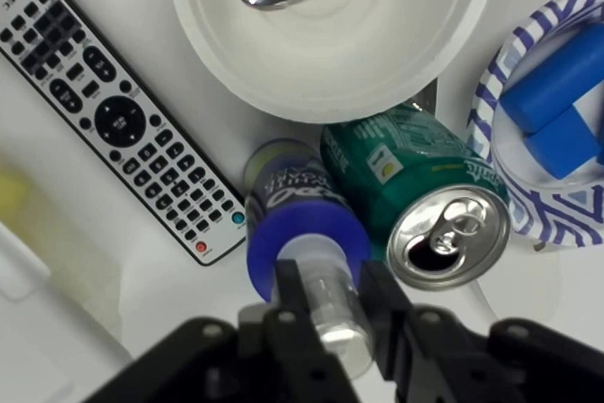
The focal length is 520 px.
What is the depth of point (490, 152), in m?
0.297
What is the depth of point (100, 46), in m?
0.285
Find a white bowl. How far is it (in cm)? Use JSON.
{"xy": [325, 58], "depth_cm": 28.8}
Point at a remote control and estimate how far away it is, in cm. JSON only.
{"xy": [34, 23], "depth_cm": 28.1}
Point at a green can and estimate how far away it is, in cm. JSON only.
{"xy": [425, 191], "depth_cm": 21.1}
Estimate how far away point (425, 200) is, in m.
0.210
